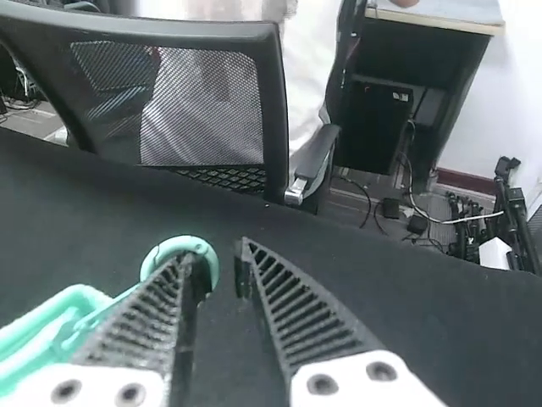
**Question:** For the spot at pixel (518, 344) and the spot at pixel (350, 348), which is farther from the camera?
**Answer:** Measured from the camera, the farther of the spot at pixel (518, 344) and the spot at pixel (350, 348) is the spot at pixel (518, 344).

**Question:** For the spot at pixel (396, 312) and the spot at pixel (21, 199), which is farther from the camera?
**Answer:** Measured from the camera, the farther of the spot at pixel (396, 312) and the spot at pixel (21, 199) is the spot at pixel (21, 199).

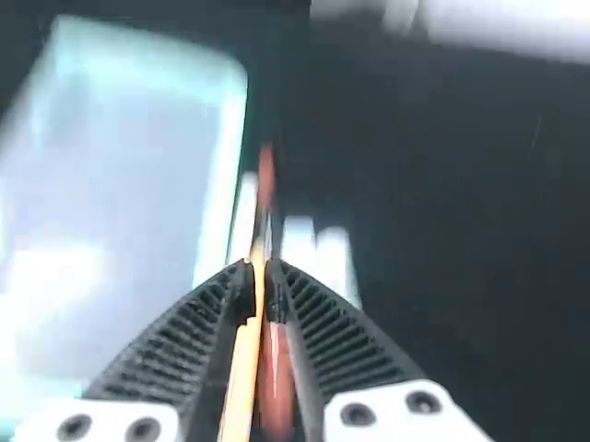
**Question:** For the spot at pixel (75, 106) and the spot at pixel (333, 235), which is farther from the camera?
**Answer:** Measured from the camera, the farther of the spot at pixel (75, 106) and the spot at pixel (333, 235) is the spot at pixel (75, 106).

